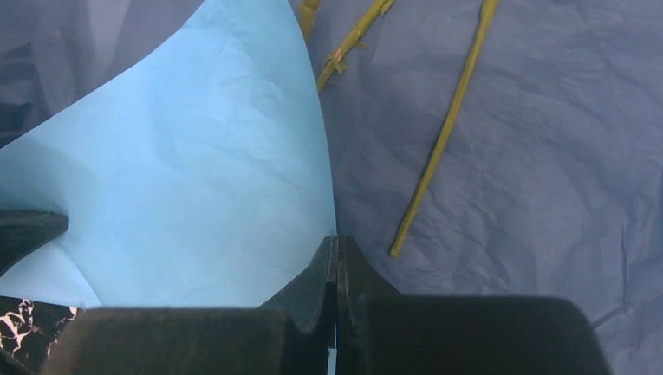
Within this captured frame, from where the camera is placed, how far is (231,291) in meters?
0.200

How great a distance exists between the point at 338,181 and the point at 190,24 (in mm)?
101

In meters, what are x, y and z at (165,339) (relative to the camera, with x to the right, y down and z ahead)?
(-0.014, 0.013, 0.032)

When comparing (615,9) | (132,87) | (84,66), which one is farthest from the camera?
(84,66)

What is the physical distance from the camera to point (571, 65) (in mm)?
159

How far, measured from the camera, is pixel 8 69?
0.237 metres

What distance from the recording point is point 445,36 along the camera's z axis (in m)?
0.171

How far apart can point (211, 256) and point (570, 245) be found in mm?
178

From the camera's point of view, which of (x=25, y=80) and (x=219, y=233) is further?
(x=25, y=80)

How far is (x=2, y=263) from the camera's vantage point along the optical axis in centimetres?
18.8

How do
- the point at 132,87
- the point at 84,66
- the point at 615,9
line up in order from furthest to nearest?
the point at 84,66 → the point at 132,87 → the point at 615,9

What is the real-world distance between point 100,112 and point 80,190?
4.6cm

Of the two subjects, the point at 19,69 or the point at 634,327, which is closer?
the point at 634,327

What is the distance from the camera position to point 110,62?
0.221 m

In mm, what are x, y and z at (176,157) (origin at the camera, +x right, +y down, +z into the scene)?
(-78, -15, 192)

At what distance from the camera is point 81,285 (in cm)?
21.9

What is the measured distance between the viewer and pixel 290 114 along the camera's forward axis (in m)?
0.172

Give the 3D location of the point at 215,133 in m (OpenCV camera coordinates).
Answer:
(-0.056, -0.026, 0.183)

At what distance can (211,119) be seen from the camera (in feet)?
0.597

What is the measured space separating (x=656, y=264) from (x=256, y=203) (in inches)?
7.33

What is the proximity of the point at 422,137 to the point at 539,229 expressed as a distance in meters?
0.070

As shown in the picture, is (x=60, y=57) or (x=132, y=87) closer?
(x=132, y=87)

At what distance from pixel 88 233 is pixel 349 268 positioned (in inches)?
6.90
